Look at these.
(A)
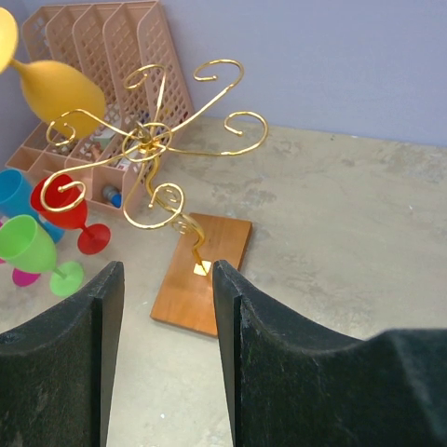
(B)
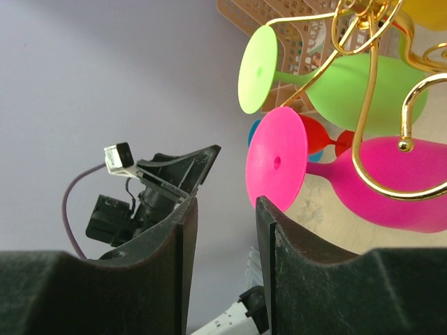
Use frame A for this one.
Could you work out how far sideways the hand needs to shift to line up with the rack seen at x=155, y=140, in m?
Left: 0.014 metres
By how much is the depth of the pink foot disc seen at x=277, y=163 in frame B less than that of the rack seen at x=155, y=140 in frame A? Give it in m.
0.194 metres
